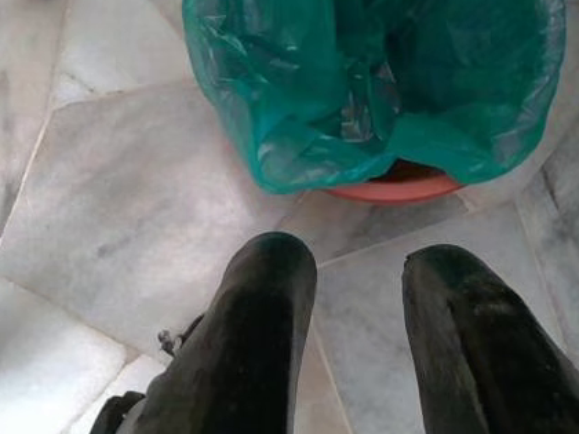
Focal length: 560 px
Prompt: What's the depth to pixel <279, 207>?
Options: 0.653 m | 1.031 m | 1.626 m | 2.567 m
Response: 0.653 m

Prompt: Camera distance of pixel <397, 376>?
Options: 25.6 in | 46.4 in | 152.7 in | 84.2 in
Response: 25.6 in

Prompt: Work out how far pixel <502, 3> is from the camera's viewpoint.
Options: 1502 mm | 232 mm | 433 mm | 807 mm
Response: 433 mm

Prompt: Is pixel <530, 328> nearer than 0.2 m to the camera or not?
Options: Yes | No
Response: Yes

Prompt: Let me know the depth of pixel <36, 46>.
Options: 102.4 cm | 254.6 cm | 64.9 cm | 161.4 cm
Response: 64.9 cm

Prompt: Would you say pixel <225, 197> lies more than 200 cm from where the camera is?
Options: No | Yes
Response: No

